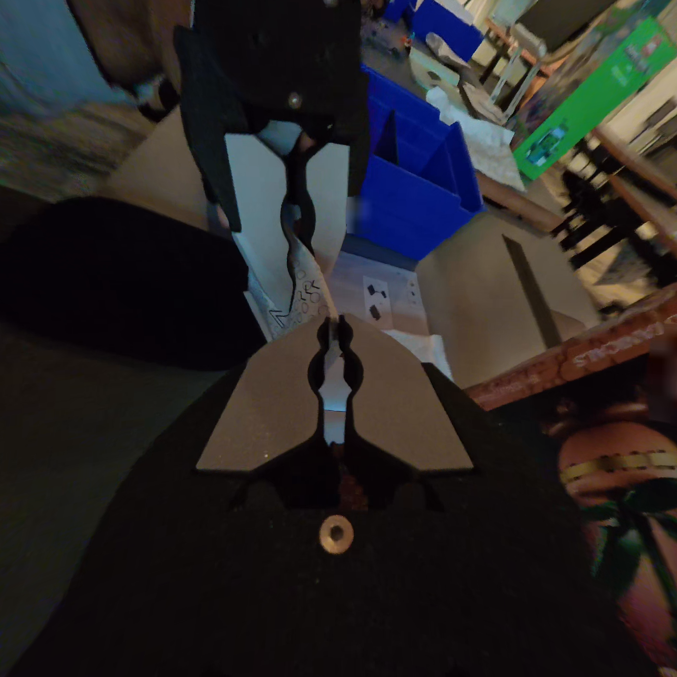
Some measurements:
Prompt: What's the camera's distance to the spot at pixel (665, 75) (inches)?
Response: That's 146.8 inches.

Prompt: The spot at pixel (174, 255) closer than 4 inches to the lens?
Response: no

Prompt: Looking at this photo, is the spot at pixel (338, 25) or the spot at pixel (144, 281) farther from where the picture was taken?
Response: the spot at pixel (144, 281)

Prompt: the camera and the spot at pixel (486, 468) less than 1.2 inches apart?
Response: no

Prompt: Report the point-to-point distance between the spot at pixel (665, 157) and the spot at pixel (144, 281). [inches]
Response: Best guess: 143.2 inches.

